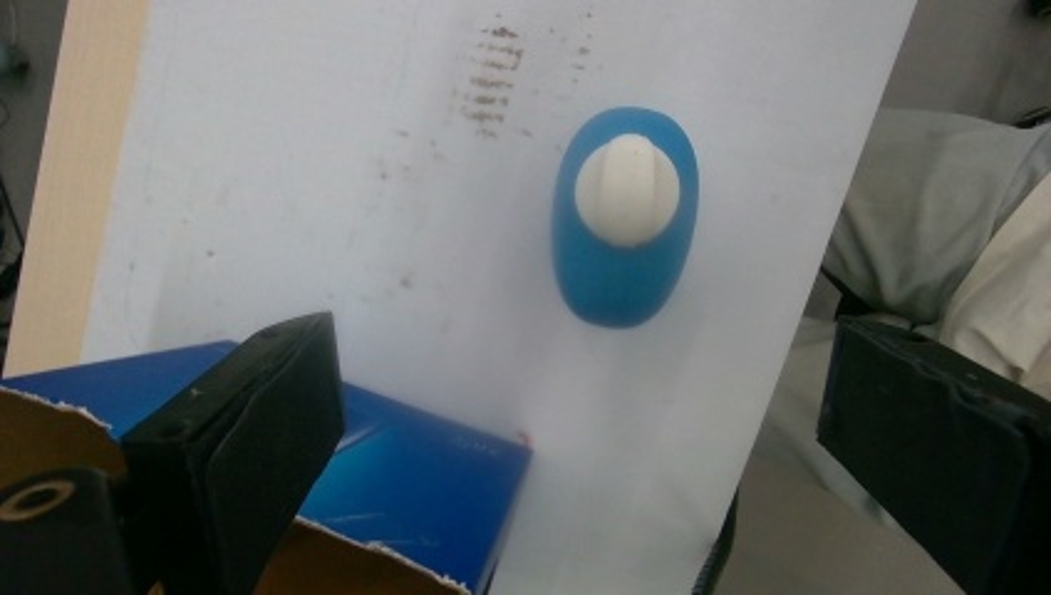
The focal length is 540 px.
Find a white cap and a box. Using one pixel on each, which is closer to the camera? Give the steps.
White cap: pixel (628, 177), depth ~ 16.5 cm
Box: pixel (400, 531), depth ~ 24.1 cm
Depths: 16.5 < 24.1
Closer to the camera: white cap
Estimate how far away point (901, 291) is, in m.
0.464
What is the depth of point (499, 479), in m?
0.315
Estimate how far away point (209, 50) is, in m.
0.390
